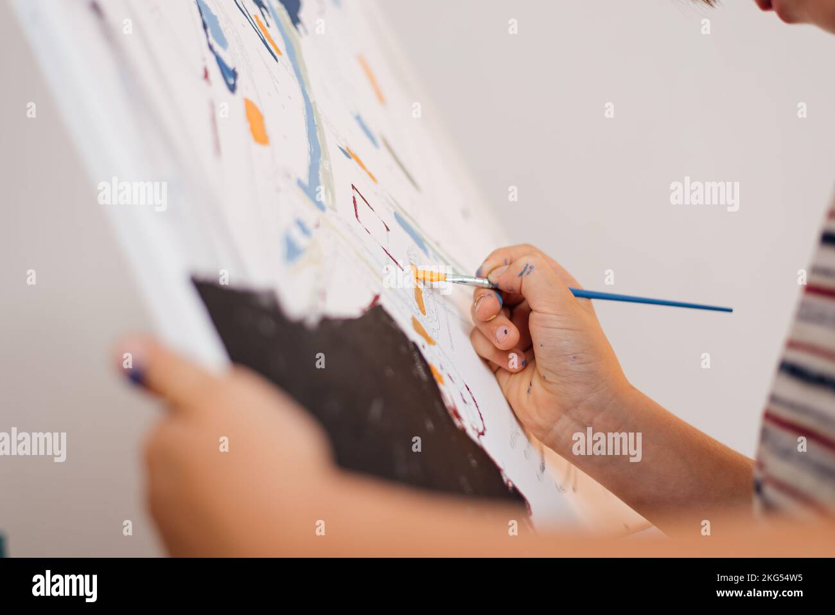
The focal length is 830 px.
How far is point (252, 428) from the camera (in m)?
0.240
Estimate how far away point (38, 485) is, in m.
0.345
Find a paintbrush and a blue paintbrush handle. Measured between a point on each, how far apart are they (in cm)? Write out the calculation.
Paintbrush: pixel (575, 292), depth ~ 42.2 cm
Blue paintbrush handle: pixel (642, 300), depth ~ 42.1 cm
Offset in the image plane ~ 3.4 cm
Depth offset = 42.2 - 42.1 = 0.1 cm
Distance = sqrt(offset in the image plane**2 + depth offset**2) = sqrt(3.4**2 + 0.1**2) = 3.4 cm
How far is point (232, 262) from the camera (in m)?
0.255
